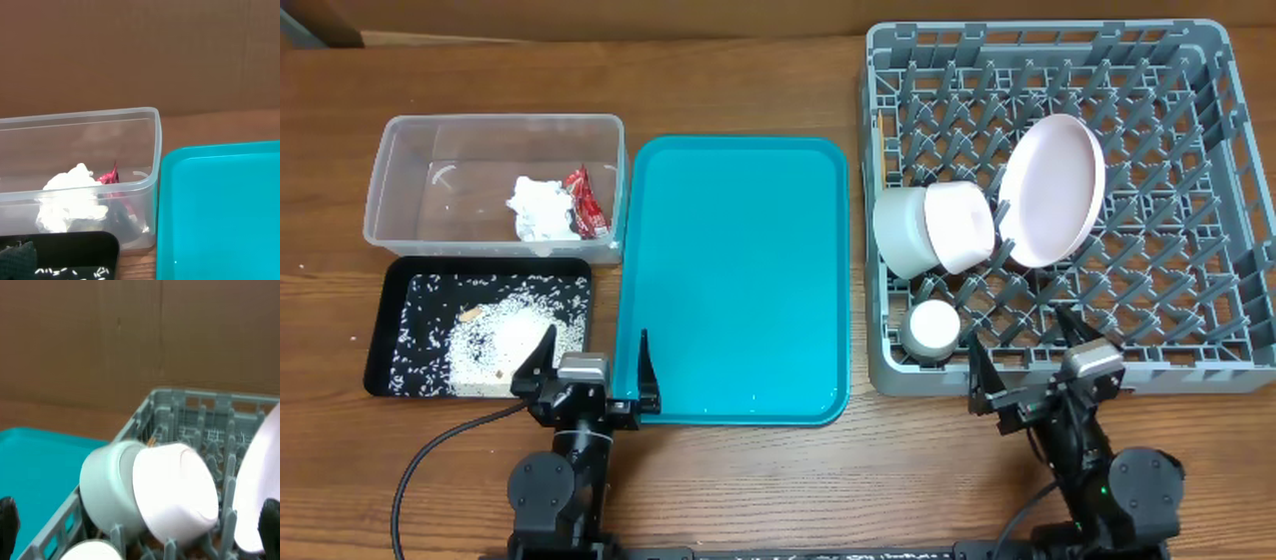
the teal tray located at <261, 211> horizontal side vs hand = right
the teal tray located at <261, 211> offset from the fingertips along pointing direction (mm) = 201
